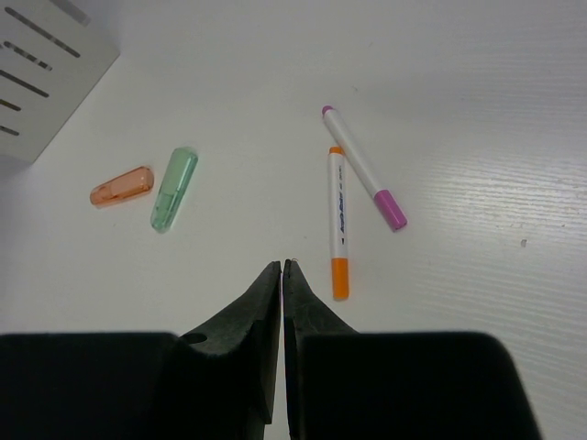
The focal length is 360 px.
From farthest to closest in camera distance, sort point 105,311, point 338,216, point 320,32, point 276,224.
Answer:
point 105,311 → point 320,32 → point 276,224 → point 338,216

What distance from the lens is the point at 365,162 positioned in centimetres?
28.7

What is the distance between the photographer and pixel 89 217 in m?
0.409

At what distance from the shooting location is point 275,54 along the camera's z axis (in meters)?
0.352

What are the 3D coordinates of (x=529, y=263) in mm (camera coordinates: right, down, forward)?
(152, 26, 233)

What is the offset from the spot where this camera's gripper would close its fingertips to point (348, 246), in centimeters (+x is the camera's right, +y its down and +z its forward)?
(4.6, -0.1, 13.4)

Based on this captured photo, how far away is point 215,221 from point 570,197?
0.275 meters

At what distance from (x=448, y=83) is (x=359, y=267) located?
0.158 metres

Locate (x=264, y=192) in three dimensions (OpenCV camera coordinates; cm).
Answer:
(-2.7, -2.7, 32.3)

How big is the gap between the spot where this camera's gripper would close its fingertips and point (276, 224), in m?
0.164

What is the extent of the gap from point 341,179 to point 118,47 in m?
0.359

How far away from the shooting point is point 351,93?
310 millimetres

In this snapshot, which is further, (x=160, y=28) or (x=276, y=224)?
(x=160, y=28)

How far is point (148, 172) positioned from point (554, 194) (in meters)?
0.356

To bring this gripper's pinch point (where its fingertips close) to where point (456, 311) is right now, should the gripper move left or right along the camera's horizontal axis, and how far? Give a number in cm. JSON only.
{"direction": "right", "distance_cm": 11.4}

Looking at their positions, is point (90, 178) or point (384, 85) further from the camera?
point (90, 178)

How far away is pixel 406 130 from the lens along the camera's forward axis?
284 mm

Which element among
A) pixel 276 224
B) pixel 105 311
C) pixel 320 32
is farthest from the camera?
pixel 105 311

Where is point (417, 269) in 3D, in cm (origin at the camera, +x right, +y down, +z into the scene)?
(8.8, 3.3, 25.9)

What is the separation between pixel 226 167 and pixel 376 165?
5.63 inches

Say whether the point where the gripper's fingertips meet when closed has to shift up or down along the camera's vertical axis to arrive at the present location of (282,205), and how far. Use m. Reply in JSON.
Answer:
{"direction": "up", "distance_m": 0.034}

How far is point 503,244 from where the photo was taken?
242 mm

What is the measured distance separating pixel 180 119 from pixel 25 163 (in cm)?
26.2

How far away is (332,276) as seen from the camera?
0.928 ft

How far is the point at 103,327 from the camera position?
36.8 centimetres

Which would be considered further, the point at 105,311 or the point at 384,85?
the point at 105,311

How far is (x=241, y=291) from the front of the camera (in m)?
0.313
